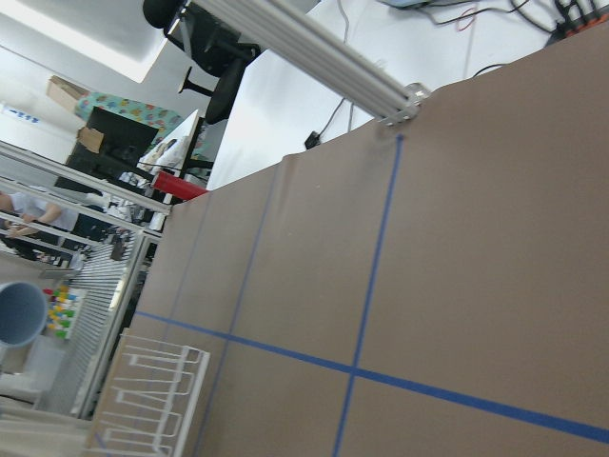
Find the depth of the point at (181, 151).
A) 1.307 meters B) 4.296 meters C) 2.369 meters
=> C) 2.369 meters
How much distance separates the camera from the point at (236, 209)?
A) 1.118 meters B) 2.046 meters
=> A) 1.118 meters
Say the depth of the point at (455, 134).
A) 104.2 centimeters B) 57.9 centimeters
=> B) 57.9 centimeters
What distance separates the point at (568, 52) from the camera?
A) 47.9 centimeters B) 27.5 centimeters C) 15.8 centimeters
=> A) 47.9 centimeters
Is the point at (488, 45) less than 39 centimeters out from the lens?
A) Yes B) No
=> B) No
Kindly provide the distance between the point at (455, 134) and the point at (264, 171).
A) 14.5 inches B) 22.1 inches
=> B) 22.1 inches
